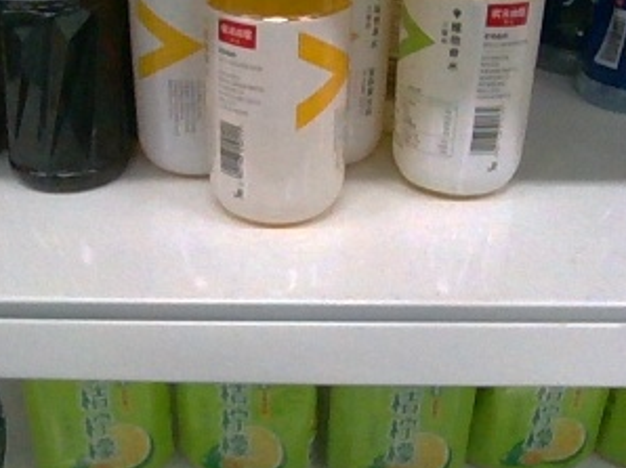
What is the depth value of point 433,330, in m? That's 0.342 meters.
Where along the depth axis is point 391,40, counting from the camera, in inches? It's about 16.6 inches away.
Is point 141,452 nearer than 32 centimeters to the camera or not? no
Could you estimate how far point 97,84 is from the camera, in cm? Maybe 40.0 centimeters.
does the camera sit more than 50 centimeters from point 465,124 no
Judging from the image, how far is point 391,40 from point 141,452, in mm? 325 millimeters or so.
